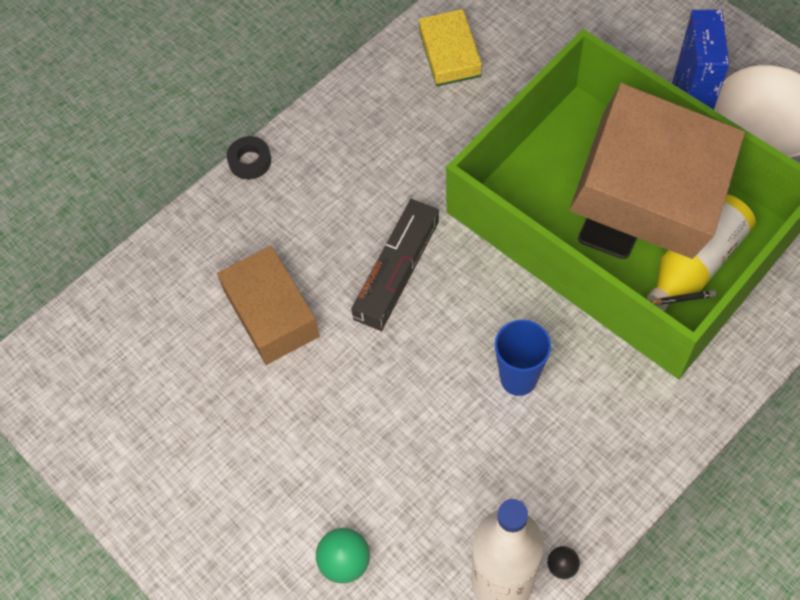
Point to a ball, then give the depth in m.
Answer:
[563,562], 1.391 m

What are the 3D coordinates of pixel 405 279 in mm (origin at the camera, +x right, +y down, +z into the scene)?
(8, -28, 1592)

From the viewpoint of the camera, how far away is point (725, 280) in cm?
158.8

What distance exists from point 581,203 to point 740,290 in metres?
0.228

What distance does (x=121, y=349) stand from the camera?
5.202 feet

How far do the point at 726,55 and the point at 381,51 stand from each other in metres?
0.530

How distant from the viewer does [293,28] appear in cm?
259.7

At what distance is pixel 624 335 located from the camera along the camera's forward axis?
5.071 feet

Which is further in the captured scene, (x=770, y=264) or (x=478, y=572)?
(x=770, y=264)

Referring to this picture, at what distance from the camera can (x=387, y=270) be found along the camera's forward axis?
157.8cm

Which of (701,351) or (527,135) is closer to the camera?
(701,351)

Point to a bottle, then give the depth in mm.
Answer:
(709, 259), 1535 mm

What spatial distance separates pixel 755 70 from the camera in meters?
1.698

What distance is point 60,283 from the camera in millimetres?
2336

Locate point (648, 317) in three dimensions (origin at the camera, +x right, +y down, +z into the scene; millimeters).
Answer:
(312, 22, 1460)

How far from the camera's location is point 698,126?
4.952 ft

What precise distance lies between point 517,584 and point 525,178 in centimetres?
63.3

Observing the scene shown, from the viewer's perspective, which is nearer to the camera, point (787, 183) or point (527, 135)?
point (787, 183)

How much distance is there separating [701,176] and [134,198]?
1323 millimetres
